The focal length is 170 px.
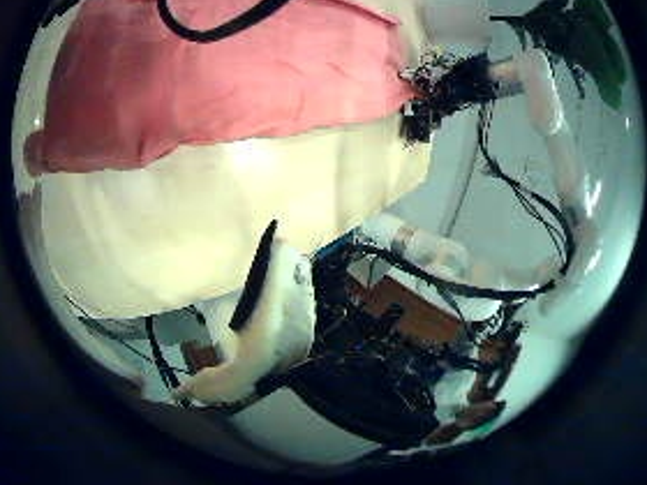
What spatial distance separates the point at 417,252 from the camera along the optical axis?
0.438m

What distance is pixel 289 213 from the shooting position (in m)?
0.295

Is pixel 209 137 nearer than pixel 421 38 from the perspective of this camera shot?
Yes

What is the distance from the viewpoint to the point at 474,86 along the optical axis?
16.3 centimetres

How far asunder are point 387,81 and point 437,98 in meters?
0.129

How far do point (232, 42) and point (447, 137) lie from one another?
117.5 cm

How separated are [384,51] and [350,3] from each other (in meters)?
0.129

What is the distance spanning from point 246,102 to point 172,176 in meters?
0.121

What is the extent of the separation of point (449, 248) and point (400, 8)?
1.974 ft

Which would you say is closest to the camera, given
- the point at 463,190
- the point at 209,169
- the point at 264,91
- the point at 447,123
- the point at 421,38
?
the point at 264,91

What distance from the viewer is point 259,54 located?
0.320 feet

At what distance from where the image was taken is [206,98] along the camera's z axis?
0.102m

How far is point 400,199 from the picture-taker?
130.0 centimetres

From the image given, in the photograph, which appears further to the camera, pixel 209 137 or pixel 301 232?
pixel 301 232

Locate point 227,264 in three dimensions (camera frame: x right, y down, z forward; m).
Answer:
(-0.152, 0.047, 0.281)

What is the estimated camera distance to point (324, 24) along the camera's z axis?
0.099 m

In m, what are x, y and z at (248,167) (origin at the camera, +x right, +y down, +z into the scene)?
(-0.098, -0.088, 0.201)

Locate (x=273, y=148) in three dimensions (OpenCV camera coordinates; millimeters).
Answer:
(-68, -118, 204)

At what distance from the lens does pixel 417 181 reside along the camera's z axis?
23.91 inches

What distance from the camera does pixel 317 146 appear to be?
24.2 centimetres

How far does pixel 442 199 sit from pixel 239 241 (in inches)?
49.48

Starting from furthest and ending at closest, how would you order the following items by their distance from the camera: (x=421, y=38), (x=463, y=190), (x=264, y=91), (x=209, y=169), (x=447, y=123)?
1. (x=463, y=190)
2. (x=447, y=123)
3. (x=421, y=38)
4. (x=209, y=169)
5. (x=264, y=91)

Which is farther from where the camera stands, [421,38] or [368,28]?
[421,38]
